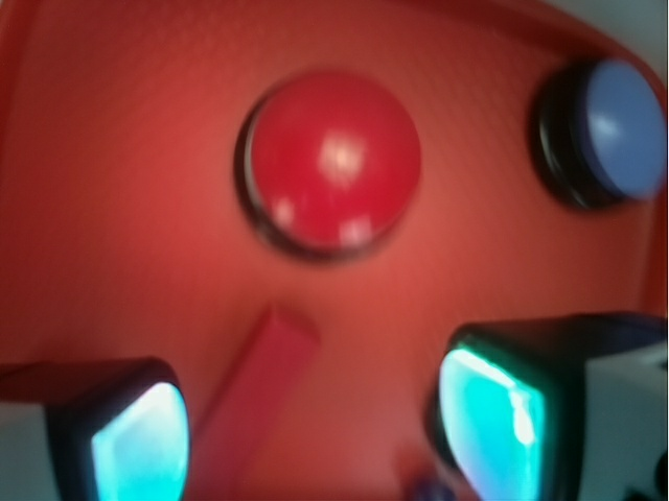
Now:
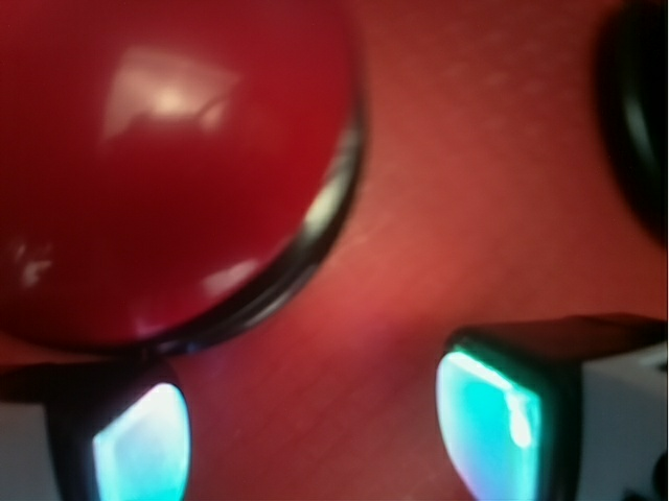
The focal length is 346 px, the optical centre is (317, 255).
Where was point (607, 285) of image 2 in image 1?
[528, 222]
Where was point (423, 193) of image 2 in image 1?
[440, 167]
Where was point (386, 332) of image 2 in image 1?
[417, 227]
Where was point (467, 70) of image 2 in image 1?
[466, 112]
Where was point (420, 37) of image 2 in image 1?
[446, 95]
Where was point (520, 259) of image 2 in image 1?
[482, 202]
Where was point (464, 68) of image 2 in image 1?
[465, 111]
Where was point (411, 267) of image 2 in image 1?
[431, 200]
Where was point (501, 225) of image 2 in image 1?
[474, 186]
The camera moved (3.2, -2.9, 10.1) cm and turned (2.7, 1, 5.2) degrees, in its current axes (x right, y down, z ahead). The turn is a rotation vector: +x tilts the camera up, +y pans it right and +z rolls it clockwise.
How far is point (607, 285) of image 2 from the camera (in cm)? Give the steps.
Same point in image 1: (528, 222)
Lens distortion: too large to triangulate
Depth by eye ≈ 9.0 cm
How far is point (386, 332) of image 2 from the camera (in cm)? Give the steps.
Same point in image 1: (417, 227)
Lens distortion: small
With the camera's turn undone = (417, 227) rotated by (-2.7, -1, -5.2) degrees = (408, 235)
Shift in y = 235 − 332 = -97 px
Pixels from centre = 235 − 255 = -20 px
Depth = (focal length × move down − pixels from centre × move ahead) / shift = (346 × (-2.9) − (-20) × 10.1) / (-97) = (-1003.4 − (-202)) / (-97) = -801.4 / (-97) = 8.3 cm
